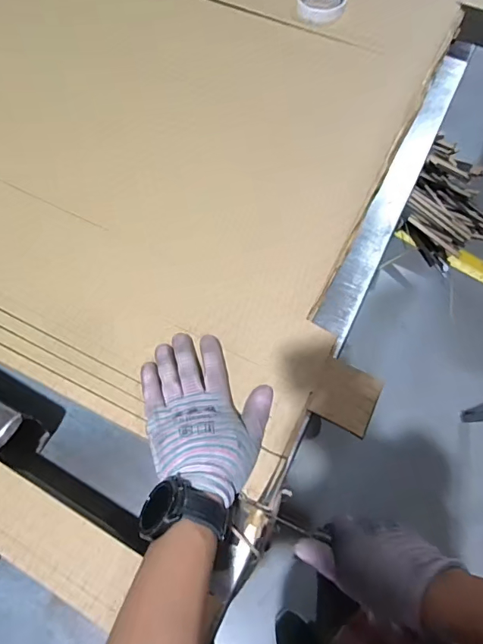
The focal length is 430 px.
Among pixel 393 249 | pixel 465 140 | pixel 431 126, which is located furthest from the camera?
pixel 465 140

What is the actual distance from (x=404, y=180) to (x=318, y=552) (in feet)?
1.815

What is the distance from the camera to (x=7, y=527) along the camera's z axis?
39.4 centimetres

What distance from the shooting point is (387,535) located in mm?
381

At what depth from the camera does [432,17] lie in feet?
2.363

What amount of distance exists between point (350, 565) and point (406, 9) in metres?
0.830

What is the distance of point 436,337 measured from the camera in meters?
1.428

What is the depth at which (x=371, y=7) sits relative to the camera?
72.7cm

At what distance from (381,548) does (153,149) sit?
0.578m

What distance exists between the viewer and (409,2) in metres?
0.712

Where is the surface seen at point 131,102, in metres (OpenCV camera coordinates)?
(-0.160, -0.320, 0.624)

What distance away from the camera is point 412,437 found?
130.1cm

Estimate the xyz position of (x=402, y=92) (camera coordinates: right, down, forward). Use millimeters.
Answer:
(256, -364, 674)

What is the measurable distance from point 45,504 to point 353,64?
2.524 ft

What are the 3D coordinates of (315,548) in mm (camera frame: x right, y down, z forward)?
(68, 210, 405)

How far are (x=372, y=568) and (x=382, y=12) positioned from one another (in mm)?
827

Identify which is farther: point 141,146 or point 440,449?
point 440,449

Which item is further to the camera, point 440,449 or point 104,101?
point 440,449

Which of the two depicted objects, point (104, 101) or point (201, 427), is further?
point (104, 101)

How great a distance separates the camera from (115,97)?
61.6 cm

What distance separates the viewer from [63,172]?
58.4 cm

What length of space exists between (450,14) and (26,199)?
769 millimetres

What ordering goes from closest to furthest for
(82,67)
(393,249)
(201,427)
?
(201,427)
(82,67)
(393,249)
